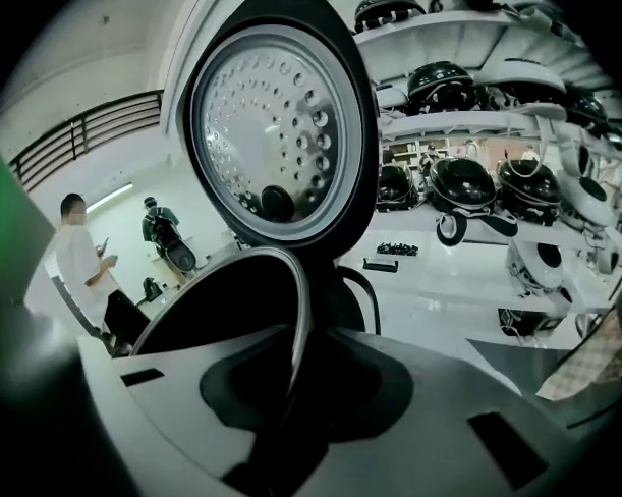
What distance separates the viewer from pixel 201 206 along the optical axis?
340.1cm

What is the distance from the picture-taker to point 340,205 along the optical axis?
135 mm

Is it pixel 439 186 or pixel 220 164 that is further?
pixel 439 186

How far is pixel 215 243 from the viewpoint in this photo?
149.80 inches

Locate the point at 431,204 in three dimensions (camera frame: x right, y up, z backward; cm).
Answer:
(66.6, 24.9, -71.6)

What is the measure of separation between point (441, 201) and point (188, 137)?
3.027 ft

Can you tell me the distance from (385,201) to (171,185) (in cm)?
436.1

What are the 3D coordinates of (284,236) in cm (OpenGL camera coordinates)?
(-3.3, 1.5, -18.9)

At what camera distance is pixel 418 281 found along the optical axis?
0.607m

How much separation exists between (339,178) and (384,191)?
782 millimetres

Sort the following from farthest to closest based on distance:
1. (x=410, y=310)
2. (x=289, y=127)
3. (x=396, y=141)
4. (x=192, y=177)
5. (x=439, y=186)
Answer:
(x=192, y=177) → (x=396, y=141) → (x=439, y=186) → (x=410, y=310) → (x=289, y=127)

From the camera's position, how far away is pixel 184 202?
3.065 metres

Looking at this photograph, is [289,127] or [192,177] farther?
[192,177]

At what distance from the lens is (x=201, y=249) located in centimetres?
350.0

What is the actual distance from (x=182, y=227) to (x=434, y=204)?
4.492 meters

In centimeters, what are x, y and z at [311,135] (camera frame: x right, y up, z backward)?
(0.0, 10.3, -12.3)

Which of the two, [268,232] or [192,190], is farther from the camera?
[192,190]

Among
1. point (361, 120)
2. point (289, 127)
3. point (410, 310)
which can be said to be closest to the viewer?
point (361, 120)

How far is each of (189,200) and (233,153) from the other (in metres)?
4.323

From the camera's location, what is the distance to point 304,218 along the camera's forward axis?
0.537 feet

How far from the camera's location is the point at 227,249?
13.388 feet

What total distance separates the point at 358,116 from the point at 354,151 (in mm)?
29

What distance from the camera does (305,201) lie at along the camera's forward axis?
0.510ft
